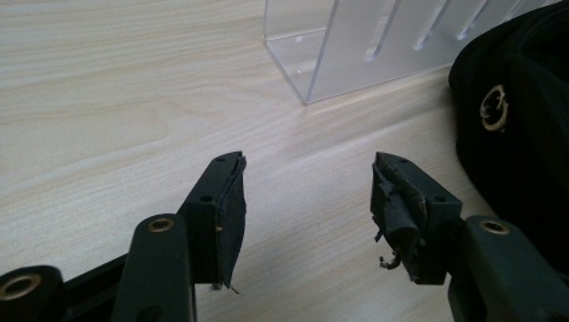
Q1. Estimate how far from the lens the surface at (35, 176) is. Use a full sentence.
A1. The surface at (35, 176) is at a depth of 13.7 cm.

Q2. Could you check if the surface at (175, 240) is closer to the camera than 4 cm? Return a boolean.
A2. False

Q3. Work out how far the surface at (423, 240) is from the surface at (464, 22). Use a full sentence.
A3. The real-world distance between the surface at (423, 240) and the surface at (464, 22) is approximately 17.1 cm.

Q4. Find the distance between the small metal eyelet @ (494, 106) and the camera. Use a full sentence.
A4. From where the picture was taken, the small metal eyelet @ (494, 106) is about 15.9 cm away.

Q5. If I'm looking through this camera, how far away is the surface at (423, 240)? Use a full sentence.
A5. The surface at (423, 240) is at a depth of 7.4 cm.

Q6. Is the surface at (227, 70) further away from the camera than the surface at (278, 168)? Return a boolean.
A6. True

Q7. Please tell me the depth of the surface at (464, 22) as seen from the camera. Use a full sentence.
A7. The surface at (464, 22) has a depth from the camera of 18.2 cm.

